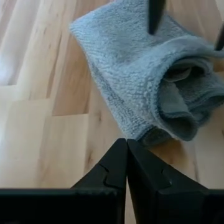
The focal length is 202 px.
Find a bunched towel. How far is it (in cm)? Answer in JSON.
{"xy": [190, 50], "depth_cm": 13.1}
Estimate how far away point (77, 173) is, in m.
0.164
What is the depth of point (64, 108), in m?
0.196
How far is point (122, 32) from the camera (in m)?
0.168
